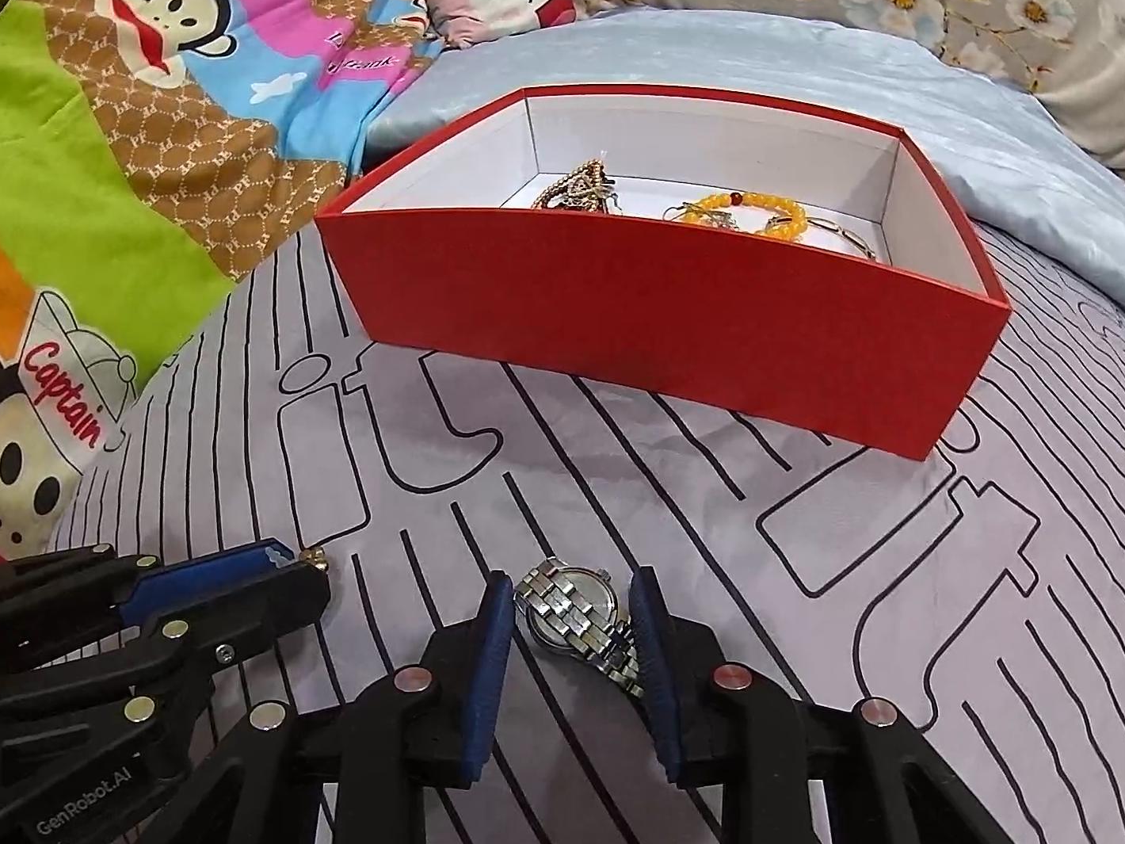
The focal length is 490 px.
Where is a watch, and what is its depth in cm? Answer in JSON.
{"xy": [583, 619], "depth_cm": 11.8}
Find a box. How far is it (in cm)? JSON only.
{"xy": [650, 330], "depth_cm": 14.1}
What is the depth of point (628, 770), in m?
0.103
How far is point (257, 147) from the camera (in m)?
0.311
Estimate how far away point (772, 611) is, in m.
0.119
